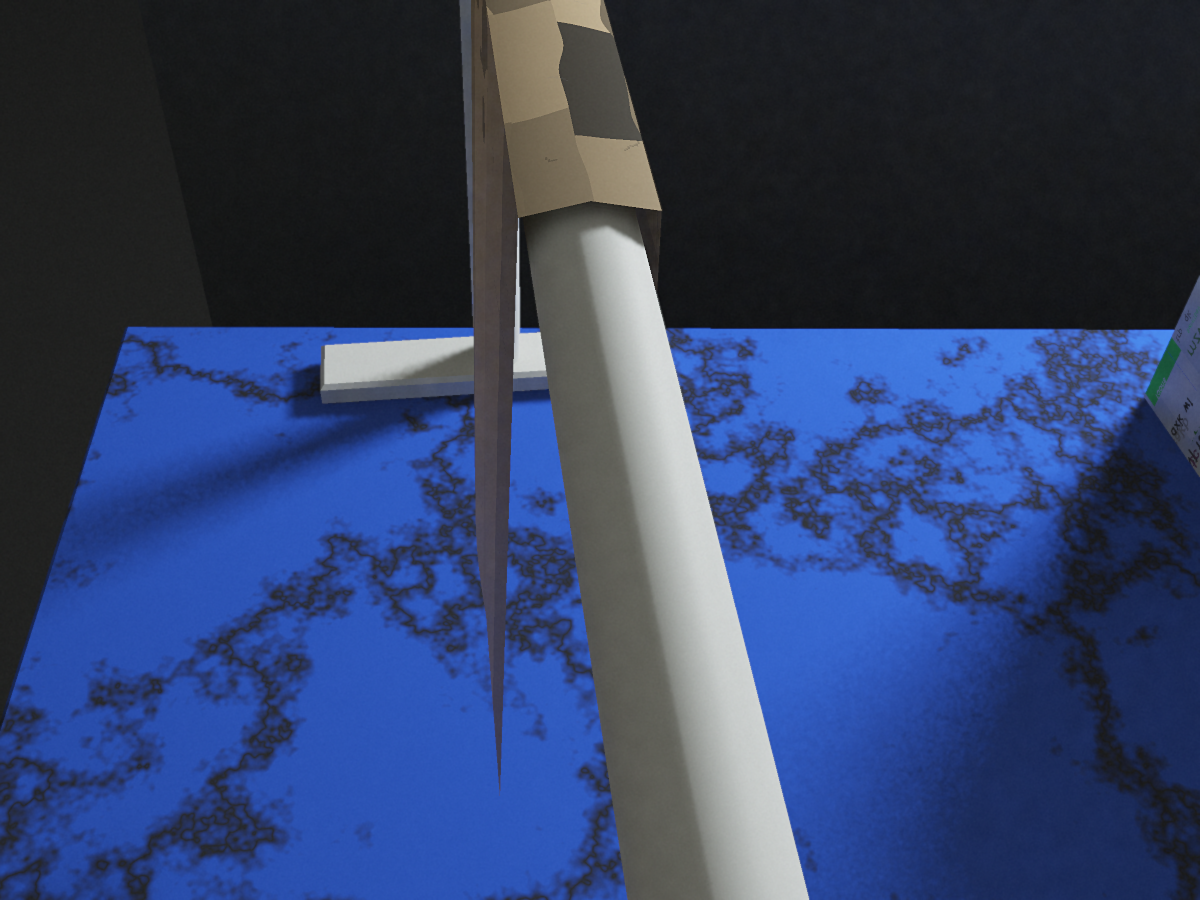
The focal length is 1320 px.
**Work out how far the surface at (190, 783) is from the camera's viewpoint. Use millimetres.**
It's roughly 463 mm from the lens.

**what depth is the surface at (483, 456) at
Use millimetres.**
Its depth is about 370 mm.

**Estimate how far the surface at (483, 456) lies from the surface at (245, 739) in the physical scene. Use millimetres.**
It comes to 175 mm.

